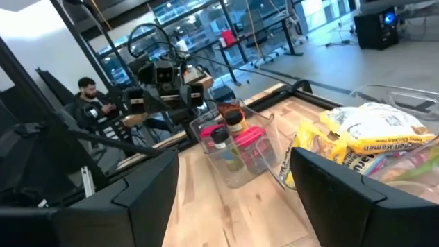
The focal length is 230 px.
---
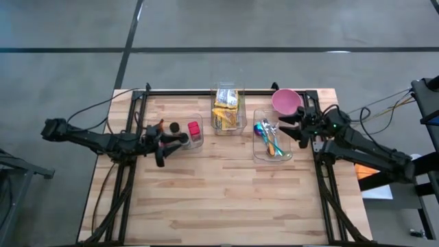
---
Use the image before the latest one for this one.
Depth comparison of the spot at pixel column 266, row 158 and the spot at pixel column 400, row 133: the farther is the spot at pixel column 266, row 158.
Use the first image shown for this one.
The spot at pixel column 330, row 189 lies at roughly 8.4 centimetres from the camera.
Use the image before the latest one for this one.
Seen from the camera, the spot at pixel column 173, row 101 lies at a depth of 55.3 centimetres.
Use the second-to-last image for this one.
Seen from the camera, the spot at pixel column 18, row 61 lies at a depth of 62.0 centimetres.
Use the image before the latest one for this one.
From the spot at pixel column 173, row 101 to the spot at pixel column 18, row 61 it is 46.6 centimetres.
